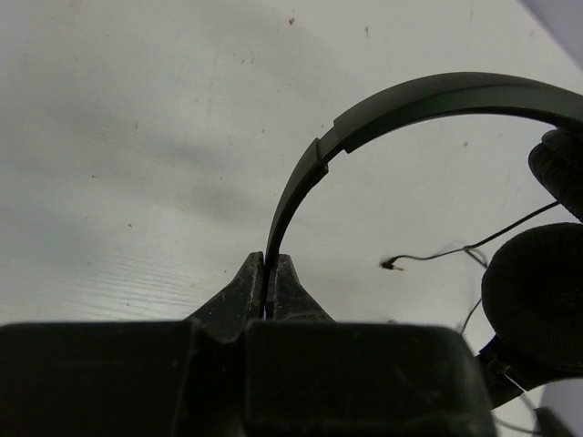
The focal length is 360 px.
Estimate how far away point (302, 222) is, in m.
0.37
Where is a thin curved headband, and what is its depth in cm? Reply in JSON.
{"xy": [446, 95], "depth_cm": 9.3}
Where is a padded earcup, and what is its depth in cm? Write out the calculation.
Pixel: (533, 278)
Edges: (532, 228), (532, 358)
Span in pixels = 358 - 228 = 130 px
Actual span ≈ 6.1 cm
Depth = focal length × actual span / span in pixels = 360 × 6.1 / 130 = 16.9 cm
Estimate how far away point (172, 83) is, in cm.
29.8
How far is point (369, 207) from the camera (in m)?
0.41
